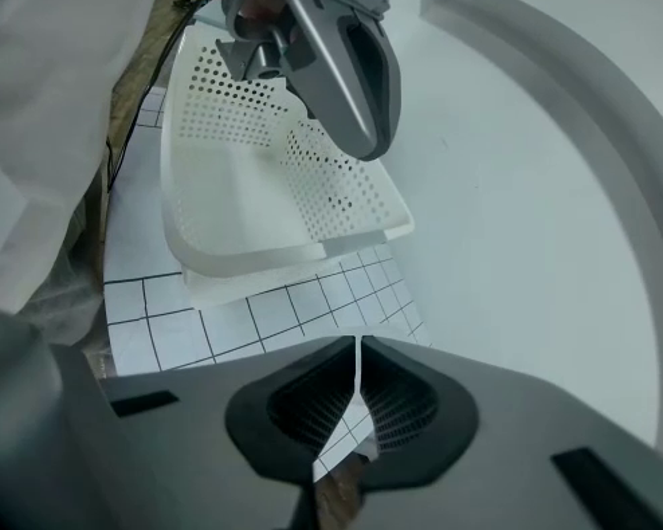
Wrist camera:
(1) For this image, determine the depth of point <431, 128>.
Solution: about 52.3 centimetres
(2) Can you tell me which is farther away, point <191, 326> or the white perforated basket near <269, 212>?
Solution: the white perforated basket near <269, 212>
